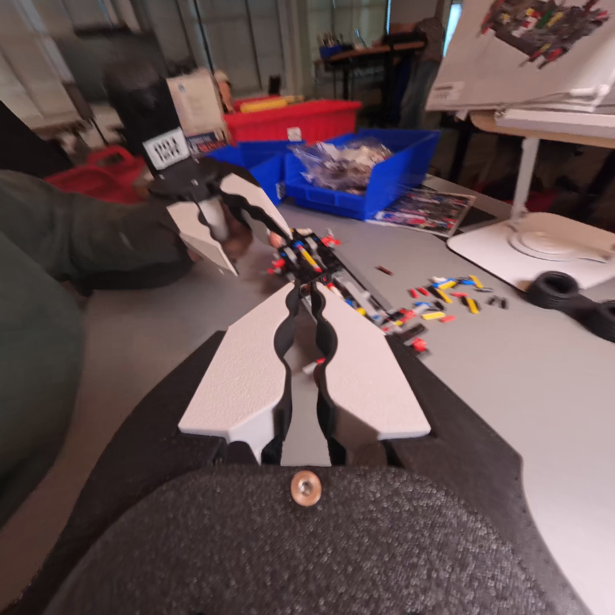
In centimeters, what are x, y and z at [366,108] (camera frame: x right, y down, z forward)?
(78.8, -264.3, 342.0)

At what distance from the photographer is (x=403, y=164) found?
19.82 inches

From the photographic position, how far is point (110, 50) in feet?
13.31

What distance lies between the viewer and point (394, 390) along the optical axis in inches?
2.90

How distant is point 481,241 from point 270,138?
67.8 centimetres

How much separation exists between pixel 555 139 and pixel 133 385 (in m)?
0.54

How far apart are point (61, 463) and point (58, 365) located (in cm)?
10.7

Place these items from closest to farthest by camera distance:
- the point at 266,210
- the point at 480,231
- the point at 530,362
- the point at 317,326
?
the point at 317,326 < the point at 266,210 < the point at 530,362 < the point at 480,231

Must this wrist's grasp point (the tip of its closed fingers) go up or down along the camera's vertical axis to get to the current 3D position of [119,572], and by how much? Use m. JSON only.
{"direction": "down", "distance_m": 0.055}

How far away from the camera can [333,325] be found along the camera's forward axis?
0.326 feet

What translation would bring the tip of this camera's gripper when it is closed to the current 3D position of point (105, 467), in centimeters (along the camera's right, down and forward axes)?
(-4.4, 4.9, -9.7)

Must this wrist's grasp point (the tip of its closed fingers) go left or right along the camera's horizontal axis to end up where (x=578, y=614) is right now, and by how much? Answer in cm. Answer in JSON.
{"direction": "right", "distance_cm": 4.1}

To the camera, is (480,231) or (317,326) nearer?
(317,326)

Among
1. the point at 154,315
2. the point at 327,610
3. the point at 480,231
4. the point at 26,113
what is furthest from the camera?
the point at 26,113

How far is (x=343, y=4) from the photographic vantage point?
4.84 m

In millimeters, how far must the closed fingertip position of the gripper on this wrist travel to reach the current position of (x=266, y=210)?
108

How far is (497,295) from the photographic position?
320 mm

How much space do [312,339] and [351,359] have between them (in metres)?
0.21

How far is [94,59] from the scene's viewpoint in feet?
13.02

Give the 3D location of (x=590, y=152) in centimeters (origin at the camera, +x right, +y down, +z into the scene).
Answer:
(190.4, -103.9, 173.4)

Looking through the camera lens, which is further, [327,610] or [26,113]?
[26,113]

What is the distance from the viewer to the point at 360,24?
16.074 feet

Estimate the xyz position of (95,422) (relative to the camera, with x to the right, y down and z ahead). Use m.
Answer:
(-0.200, 0.108, 0.244)

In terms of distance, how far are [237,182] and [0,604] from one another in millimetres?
342

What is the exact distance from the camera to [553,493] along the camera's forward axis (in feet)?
0.57

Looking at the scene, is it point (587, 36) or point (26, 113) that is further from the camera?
point (26, 113)

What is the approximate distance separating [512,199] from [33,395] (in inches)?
83.60
